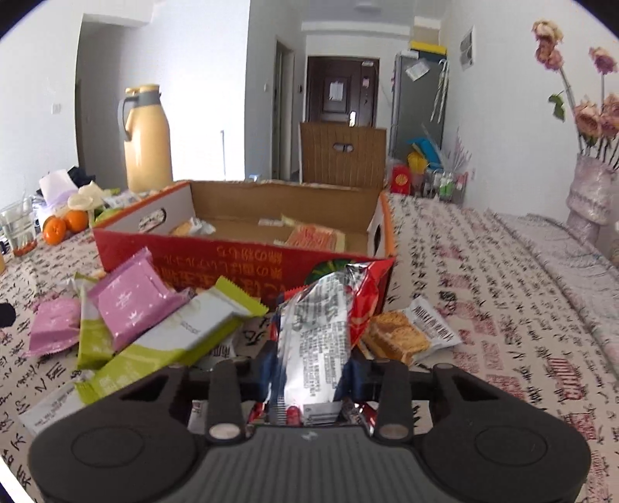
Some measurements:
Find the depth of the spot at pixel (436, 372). Approx. 82mm
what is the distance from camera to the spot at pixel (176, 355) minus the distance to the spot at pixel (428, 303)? Approx. -92mm
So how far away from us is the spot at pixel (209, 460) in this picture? Approx. 45mm
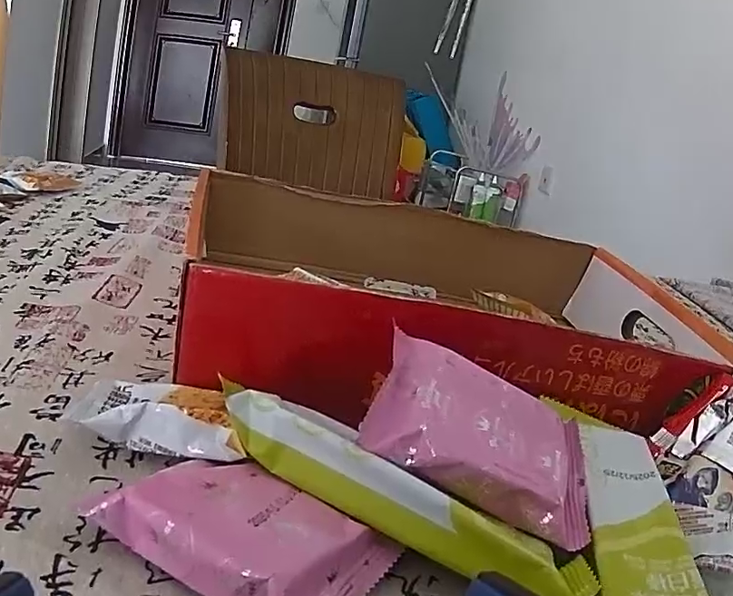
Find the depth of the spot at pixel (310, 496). Approx. 220mm
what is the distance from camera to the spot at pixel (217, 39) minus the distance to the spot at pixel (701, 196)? Approx. 3142mm
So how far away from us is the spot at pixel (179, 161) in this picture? Approx. 4589mm
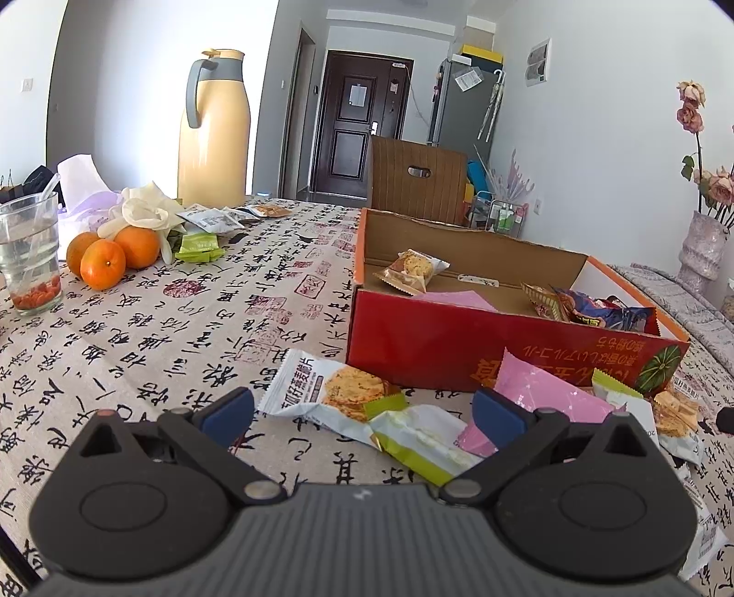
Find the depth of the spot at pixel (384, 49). Approx. 3635mm
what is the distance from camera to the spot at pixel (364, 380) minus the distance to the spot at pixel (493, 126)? Approx. -2410mm
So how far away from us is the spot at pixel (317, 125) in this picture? Approx. 4202mm
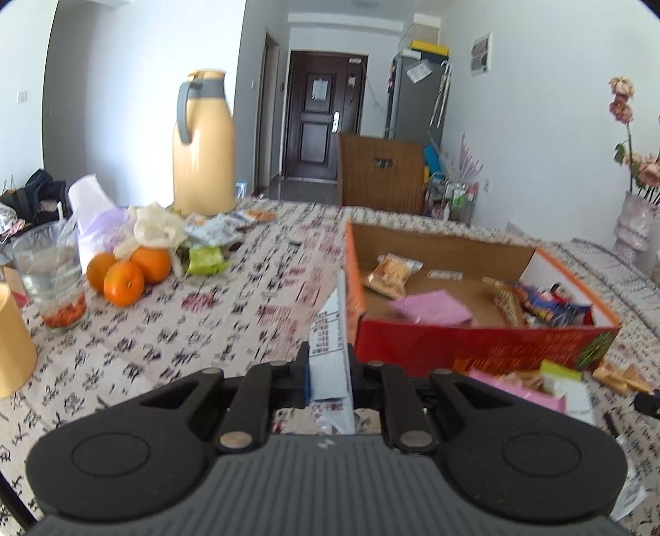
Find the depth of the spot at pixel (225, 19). Approx. 1891mm
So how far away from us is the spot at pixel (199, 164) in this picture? Approx. 538mm
